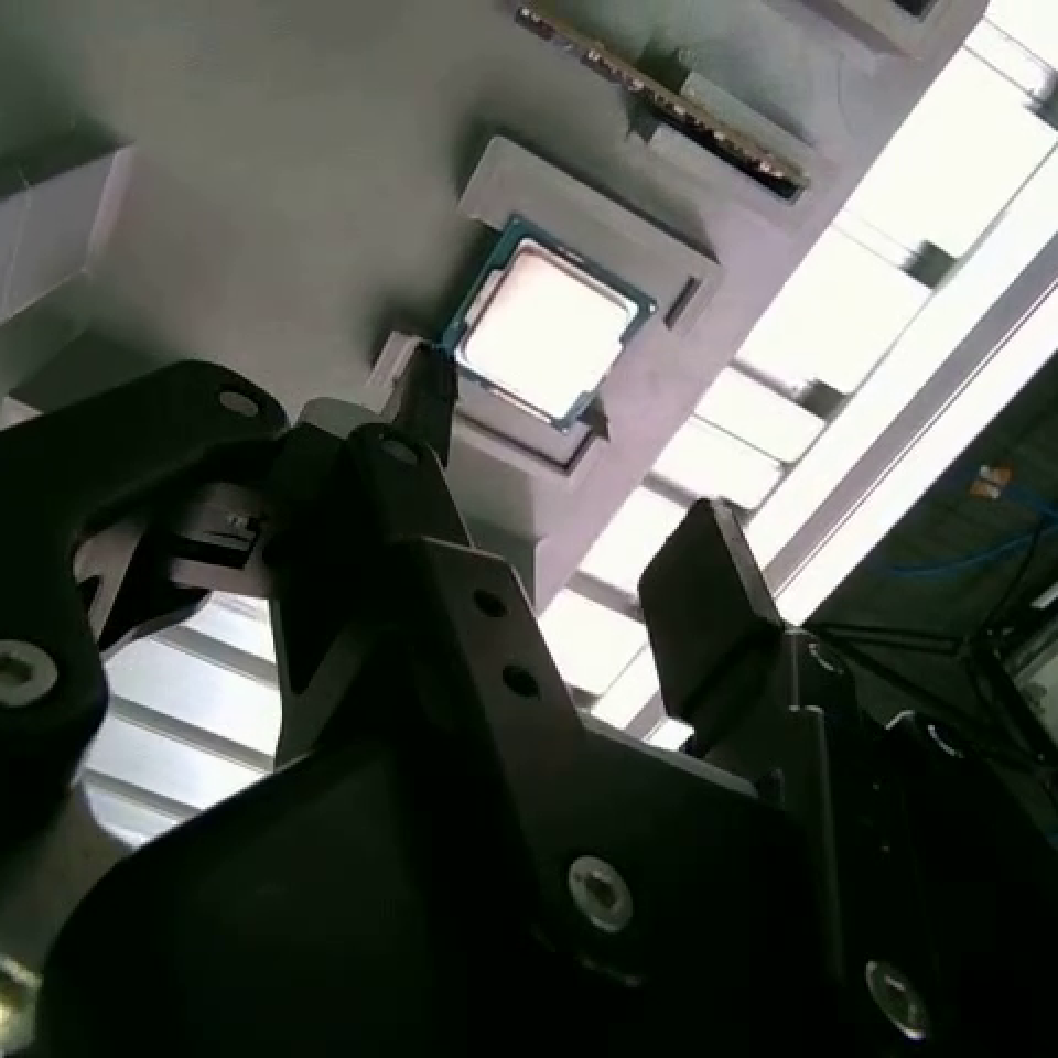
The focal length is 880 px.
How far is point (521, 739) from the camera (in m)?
0.077
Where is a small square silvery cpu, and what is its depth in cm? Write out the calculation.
Position in the image: (543, 325)
Edge pixels: (475, 286), (609, 368)
Apparent size = sqrt((609 - 475)^2 + (368 - 286)^2) = 157 px
True size ≈ 3.5 cm
Distance from the camera = focal length * true size / apparent size = 880 * 3.5 / 157 = 19.6 cm
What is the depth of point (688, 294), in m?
0.193
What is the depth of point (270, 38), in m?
0.177
